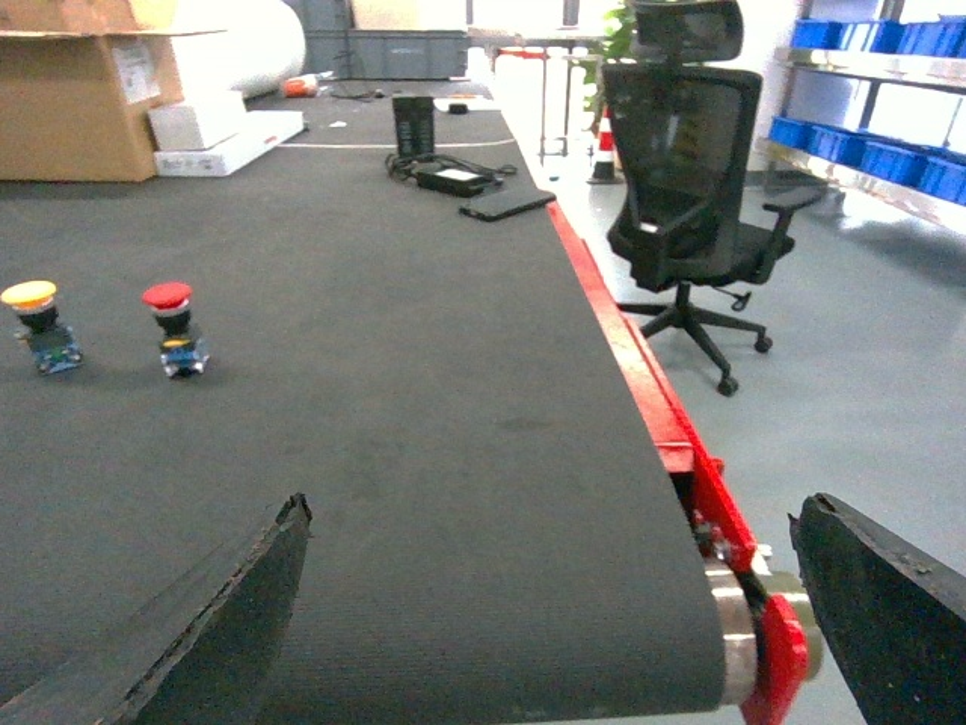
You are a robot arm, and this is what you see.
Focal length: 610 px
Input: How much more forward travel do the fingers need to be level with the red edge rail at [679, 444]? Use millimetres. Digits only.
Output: 313
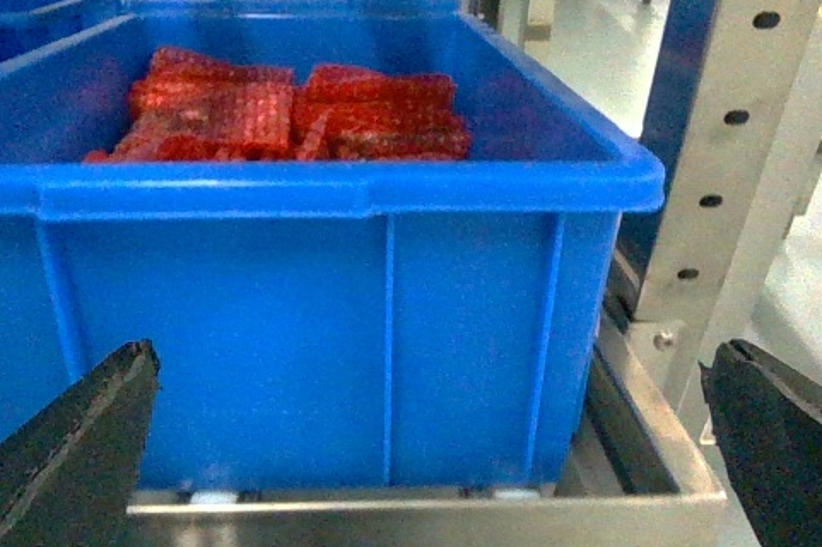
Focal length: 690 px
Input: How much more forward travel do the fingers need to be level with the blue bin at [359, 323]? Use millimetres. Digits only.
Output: 144
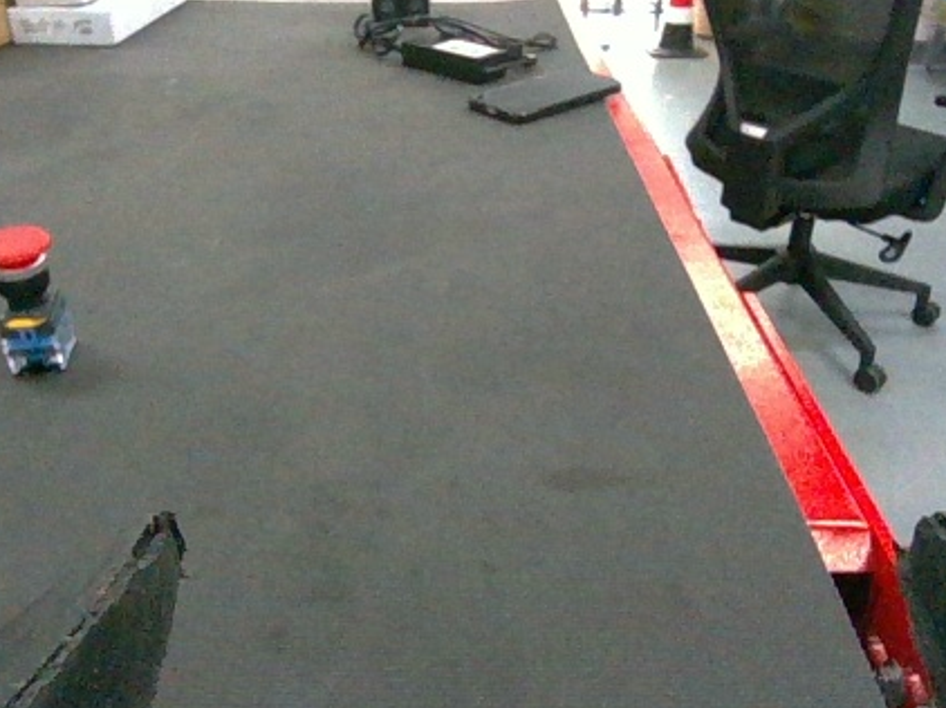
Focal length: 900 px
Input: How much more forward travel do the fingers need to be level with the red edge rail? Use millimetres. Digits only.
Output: 242
